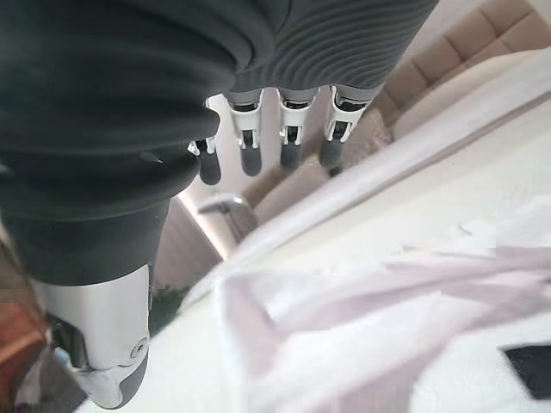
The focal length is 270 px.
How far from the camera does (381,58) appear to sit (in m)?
0.083

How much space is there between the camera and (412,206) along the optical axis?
437 mm

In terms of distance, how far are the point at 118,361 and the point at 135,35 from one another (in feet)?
0.261

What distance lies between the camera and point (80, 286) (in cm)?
6.4

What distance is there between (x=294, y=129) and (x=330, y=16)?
0.275ft

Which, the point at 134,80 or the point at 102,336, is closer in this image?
the point at 134,80

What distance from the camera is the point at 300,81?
0.308 feet

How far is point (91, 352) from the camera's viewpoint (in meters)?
0.070

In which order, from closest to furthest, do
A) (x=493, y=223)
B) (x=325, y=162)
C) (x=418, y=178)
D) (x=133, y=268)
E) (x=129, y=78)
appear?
(x=129, y=78) → (x=133, y=268) → (x=325, y=162) → (x=493, y=223) → (x=418, y=178)

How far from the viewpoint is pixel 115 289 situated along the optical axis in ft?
0.224

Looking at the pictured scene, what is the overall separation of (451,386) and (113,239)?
21.7cm

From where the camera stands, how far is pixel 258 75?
0.091 metres

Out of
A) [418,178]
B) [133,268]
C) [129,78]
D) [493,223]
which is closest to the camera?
[129,78]

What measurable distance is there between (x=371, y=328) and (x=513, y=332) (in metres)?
0.104

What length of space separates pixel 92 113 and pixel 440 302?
0.937ft

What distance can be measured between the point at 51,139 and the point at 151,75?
0.021 meters

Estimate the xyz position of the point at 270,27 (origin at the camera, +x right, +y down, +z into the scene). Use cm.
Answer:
(0.2, -4.5, 6.5)

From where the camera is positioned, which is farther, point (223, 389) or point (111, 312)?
point (223, 389)

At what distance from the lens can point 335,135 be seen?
0.153 meters

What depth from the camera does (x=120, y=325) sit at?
0.073 meters

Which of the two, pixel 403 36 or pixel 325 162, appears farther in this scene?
pixel 325 162

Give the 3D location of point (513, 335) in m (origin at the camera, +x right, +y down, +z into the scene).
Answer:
(0.169, 0.079, 0.181)

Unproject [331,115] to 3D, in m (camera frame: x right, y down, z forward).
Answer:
(0.035, -0.053, 0.140)
